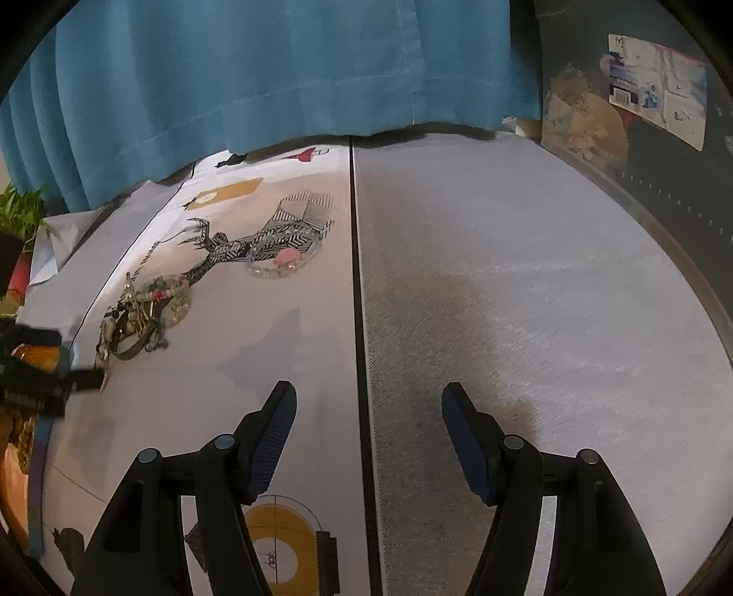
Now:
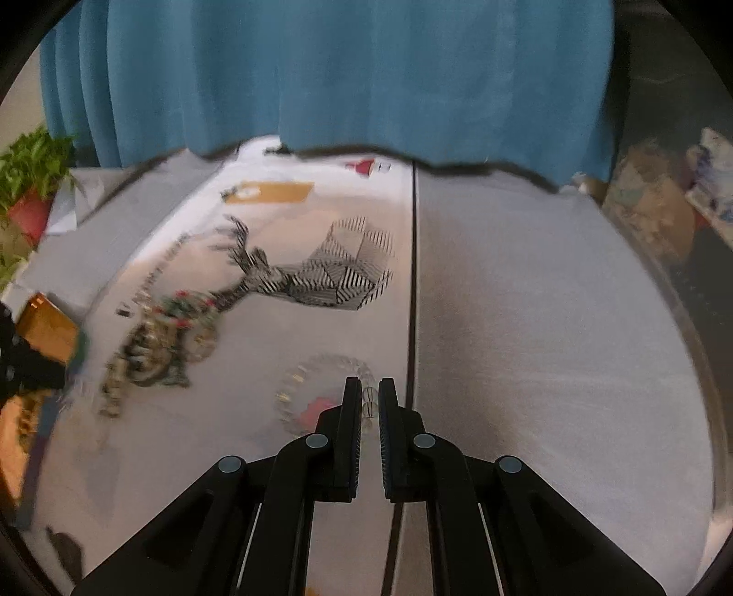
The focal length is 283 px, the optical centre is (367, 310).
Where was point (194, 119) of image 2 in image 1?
[150, 150]
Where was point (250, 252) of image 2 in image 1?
[212, 237]
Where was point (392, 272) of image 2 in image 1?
[334, 220]
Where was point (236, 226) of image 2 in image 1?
[199, 223]
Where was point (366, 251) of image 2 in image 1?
[310, 211]
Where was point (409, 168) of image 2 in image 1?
[346, 146]
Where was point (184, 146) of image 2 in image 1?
[145, 178]
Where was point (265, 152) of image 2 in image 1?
[217, 166]
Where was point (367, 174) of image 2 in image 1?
[308, 160]
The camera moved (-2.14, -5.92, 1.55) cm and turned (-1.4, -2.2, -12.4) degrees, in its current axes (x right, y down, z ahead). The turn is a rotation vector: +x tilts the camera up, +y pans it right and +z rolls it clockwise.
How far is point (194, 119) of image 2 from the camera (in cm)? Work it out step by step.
Match in image 1: (150, 150)
Lens distortion: too large to triangulate
Estimated depth ≈ 34.1 cm
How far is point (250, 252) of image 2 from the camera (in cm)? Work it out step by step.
Match in image 1: (212, 237)
Lens distortion: too large to triangulate
Estimated depth ≈ 24.1 cm
